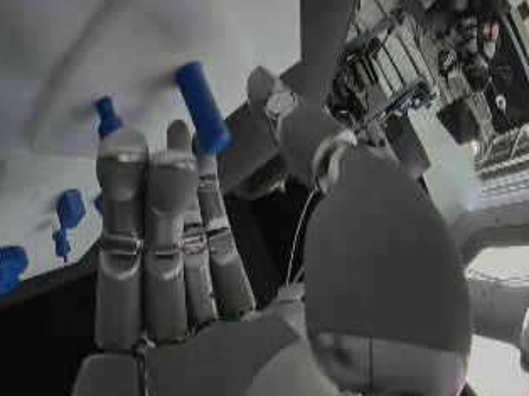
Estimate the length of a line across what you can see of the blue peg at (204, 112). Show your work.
True span ≈ 4.5 cm
Edges: (185, 64), (220, 151)
Span in the image = √((220 − 185)² + (151 − 64)²) = 94 px
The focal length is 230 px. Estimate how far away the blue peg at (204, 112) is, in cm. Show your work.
Distance from the camera = focal length × true span / span in the image = 230 × 4.5 / 94 = 11.0 cm
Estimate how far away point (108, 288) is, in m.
0.069
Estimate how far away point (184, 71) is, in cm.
11.5
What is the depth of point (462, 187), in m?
2.634
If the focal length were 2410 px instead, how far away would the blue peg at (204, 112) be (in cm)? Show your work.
Distance from the camera = focal length × true span / span in the image = 2410 × 4.5 / 94 = 115.4 cm
